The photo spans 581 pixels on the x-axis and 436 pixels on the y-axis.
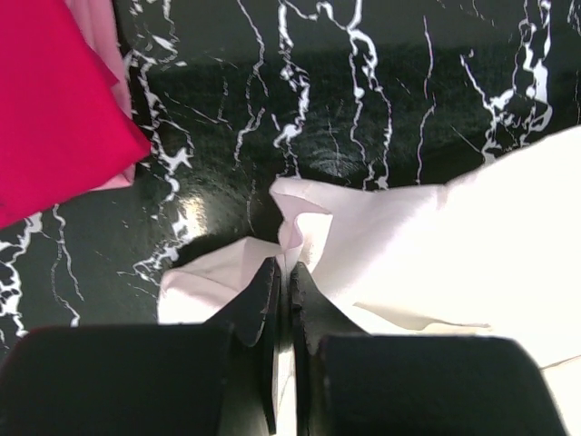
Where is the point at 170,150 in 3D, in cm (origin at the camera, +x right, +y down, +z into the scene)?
(-8.6, -5.0, 25.0)

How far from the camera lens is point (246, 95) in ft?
0.807

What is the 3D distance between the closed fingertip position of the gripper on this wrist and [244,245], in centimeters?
12.1

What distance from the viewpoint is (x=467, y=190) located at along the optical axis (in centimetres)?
26.1

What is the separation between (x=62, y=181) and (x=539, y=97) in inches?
13.37

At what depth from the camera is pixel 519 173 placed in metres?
0.261

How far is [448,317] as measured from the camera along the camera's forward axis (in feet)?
0.967

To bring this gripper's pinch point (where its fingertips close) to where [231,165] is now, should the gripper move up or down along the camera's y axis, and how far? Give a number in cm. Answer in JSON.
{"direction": "up", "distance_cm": 6.0}

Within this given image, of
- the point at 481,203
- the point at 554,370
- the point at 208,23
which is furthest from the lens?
the point at 554,370

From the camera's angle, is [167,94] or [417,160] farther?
[417,160]

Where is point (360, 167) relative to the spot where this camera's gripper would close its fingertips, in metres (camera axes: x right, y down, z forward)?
(0.054, -0.060, 0.118)

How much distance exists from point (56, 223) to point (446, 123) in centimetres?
29.8

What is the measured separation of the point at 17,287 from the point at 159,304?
0.345 feet

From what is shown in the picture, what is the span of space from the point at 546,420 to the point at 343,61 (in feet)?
0.832

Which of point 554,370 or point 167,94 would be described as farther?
point 554,370

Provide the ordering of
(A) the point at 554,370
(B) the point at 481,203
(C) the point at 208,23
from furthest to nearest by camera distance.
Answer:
(A) the point at 554,370 → (B) the point at 481,203 → (C) the point at 208,23

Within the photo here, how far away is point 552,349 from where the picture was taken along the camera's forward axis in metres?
0.316

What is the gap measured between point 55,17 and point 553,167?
331 millimetres

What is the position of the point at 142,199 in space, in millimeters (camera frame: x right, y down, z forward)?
(-109, -16, 257)

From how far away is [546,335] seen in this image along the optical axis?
0.311 meters

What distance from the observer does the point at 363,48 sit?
246 millimetres

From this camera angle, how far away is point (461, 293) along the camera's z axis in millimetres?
285

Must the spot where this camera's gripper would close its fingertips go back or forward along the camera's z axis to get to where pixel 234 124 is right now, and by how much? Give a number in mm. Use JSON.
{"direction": "forward", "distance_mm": 101}

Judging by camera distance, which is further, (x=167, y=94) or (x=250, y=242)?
(x=250, y=242)

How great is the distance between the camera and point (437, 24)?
0.247 m

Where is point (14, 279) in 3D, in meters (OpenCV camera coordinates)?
(-0.208, 0.043, 0.262)

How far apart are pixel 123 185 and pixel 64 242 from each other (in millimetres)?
70
